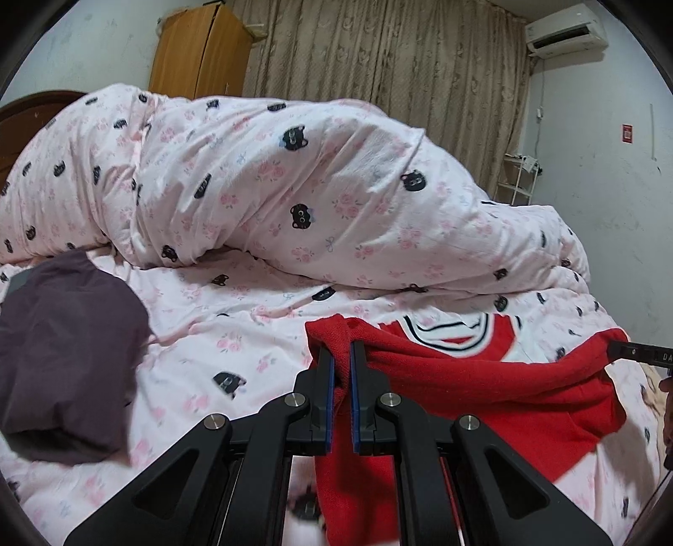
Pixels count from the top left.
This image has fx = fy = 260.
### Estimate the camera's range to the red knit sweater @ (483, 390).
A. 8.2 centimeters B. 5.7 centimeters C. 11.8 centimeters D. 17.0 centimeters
C

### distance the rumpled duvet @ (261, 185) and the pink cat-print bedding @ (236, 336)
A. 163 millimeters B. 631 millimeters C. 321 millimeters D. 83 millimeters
A

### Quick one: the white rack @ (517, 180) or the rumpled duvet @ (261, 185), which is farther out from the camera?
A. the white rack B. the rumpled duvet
A

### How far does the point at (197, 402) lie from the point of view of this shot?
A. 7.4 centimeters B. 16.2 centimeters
B

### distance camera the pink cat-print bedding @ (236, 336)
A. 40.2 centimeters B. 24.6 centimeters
B

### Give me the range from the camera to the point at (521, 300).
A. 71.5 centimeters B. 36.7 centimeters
B

